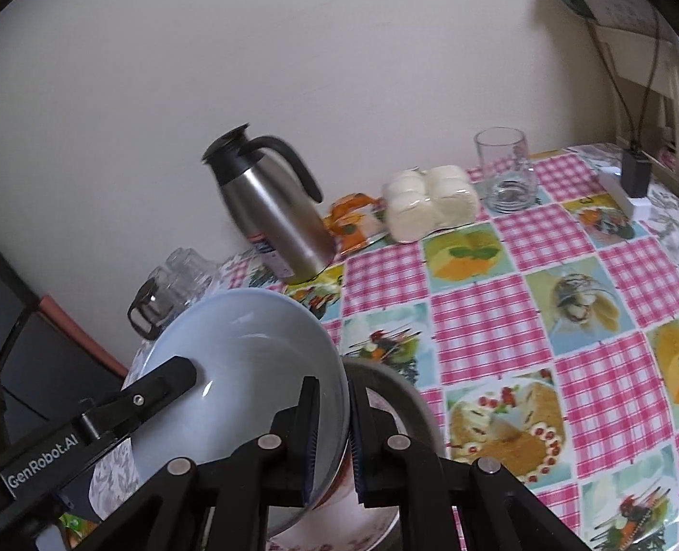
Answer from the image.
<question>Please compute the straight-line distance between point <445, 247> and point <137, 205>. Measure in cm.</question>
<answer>The distance is about 75.8 centimetres.</answer>
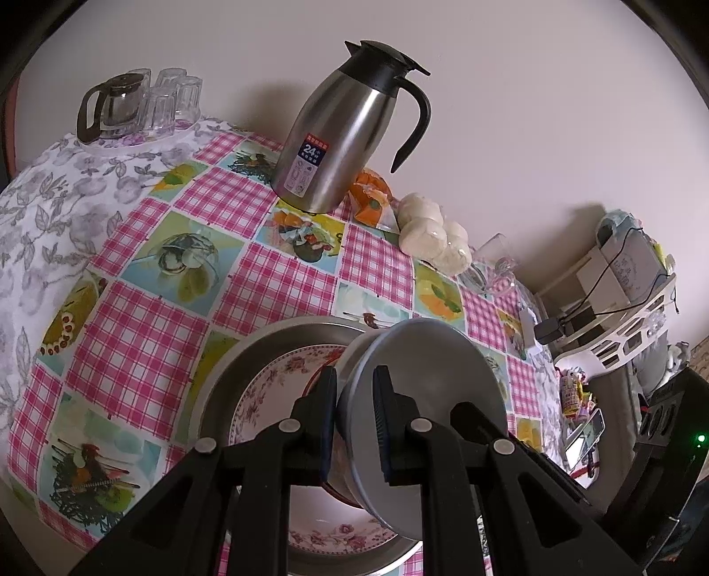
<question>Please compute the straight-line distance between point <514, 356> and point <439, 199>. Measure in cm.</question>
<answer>The distance is about 38.8 centimetres.</answer>
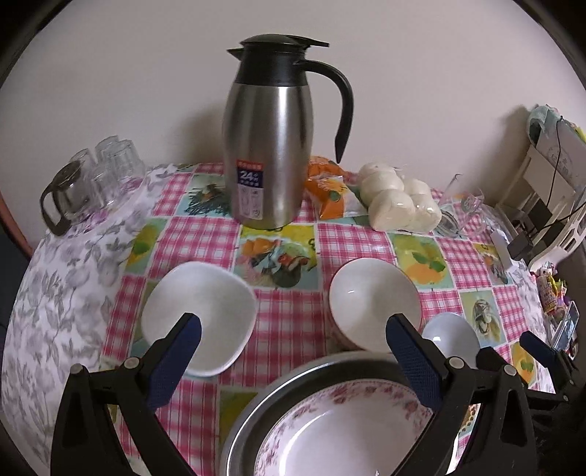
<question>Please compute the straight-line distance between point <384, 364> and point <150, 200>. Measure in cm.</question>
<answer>The distance is about 45.0 centimetres.</answer>
